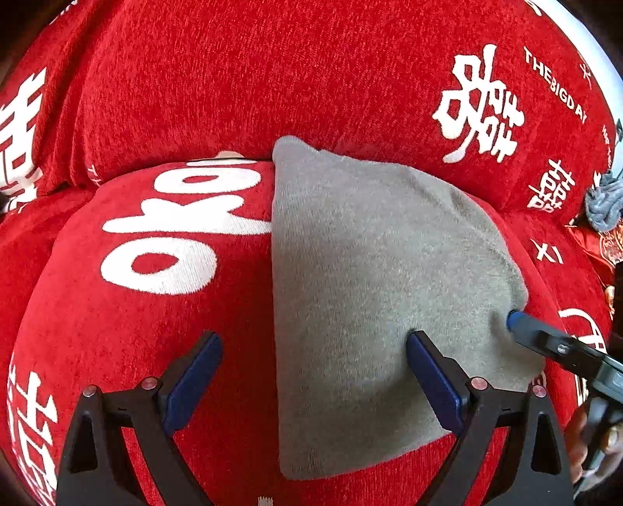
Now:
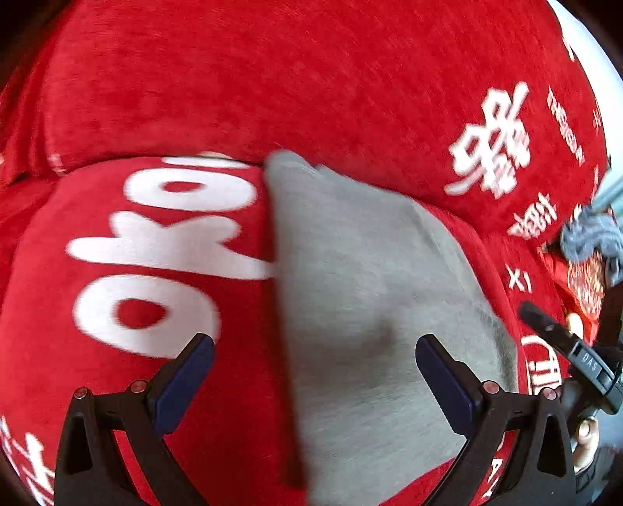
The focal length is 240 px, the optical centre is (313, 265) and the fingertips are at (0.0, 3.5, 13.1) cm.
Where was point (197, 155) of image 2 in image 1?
[213, 158]
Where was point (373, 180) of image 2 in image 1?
[369, 157]
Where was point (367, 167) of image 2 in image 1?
[360, 145]
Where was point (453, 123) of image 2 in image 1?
[428, 91]
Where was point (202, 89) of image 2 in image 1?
[207, 98]
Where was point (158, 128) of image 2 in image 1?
[177, 134]
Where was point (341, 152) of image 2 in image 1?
[332, 135]
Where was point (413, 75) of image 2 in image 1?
[375, 56]
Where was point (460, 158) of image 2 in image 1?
[446, 123]
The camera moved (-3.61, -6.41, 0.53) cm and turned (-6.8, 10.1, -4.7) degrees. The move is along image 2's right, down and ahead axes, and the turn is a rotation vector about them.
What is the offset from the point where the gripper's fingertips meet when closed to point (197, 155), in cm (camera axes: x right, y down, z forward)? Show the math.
In image 1: (213, 158)
Lens distortion: too large to triangulate
Depth by eye ~ 22.1 cm
Right of the camera ~ -12.7 cm
Down from the camera ~ -12.0 cm
From the fingertips = (right, down, depth) - fingertips = (-12.7, -12.0, 22.1) - (0.0, 3.5, 13.1) = (-12.7, -15.5, 9.0) cm
Would the fingertips close on that exact spot? no
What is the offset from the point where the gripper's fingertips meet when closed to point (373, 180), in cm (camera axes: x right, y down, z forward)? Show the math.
In image 1: (369, 157)
Lens distortion: too large to triangulate
Depth by eye ~ 27.1 cm
Right of the camera ~ 7.2 cm
Down from the camera ~ -10.3 cm
From the fingertips = (right, down, depth) - fingertips = (7.2, -10.3, 27.1) - (0.0, 3.5, 13.1) = (7.2, -13.8, 14.0) cm
Would the fingertips close on that exact spot? no
